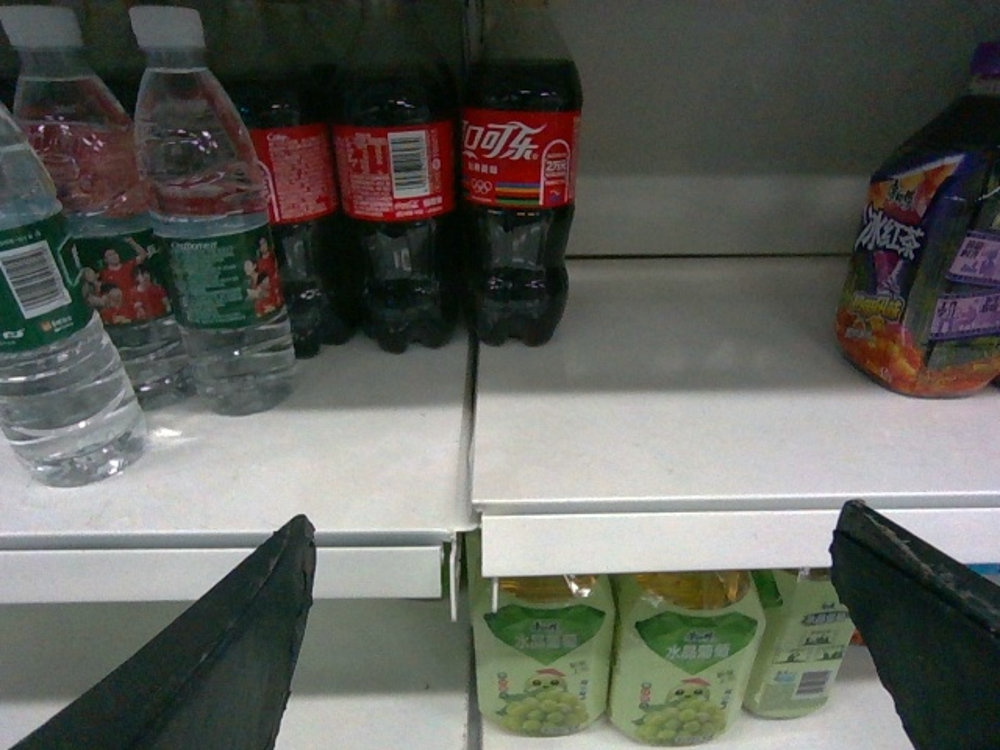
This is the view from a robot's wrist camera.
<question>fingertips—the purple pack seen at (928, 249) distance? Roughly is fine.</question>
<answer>about 14 inches</answer>
